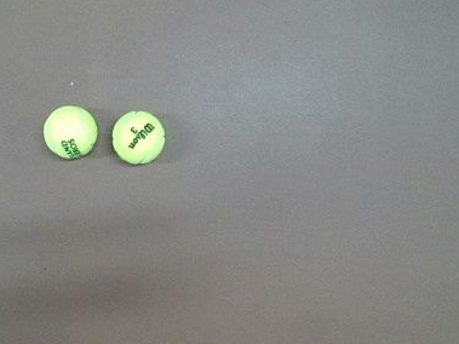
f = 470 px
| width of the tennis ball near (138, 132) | 6.5 cm |
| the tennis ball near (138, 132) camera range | 58.3 cm |
